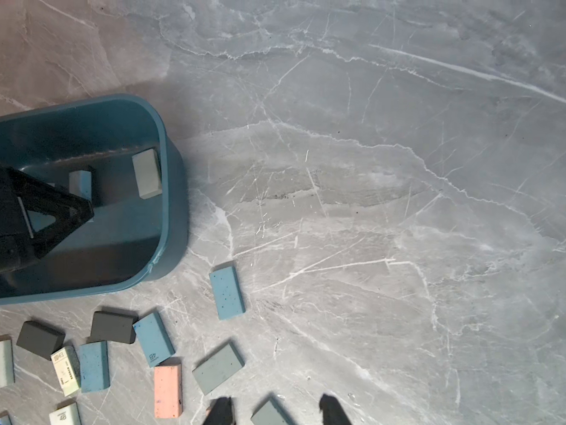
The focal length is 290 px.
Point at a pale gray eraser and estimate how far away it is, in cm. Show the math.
Pixel: (145, 160)
Opposite edges: (143, 152), (152, 196)
Apparent span = sqrt((152 - 143)^2 + (196 - 152)^2) = 45 px
Actual span ≈ 4.8 cm
Distance = focal length * actual span / apparent span = 290 * 4.8 / 45 = 30.9 cm
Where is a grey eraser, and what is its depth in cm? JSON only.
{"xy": [273, 423], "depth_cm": 26.0}
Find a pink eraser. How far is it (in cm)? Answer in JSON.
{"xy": [168, 374], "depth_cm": 27.7}
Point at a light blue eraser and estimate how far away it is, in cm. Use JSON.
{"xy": [222, 278], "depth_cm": 28.2}
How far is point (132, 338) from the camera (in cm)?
29.0
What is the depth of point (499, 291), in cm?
25.6
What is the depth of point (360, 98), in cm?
29.5
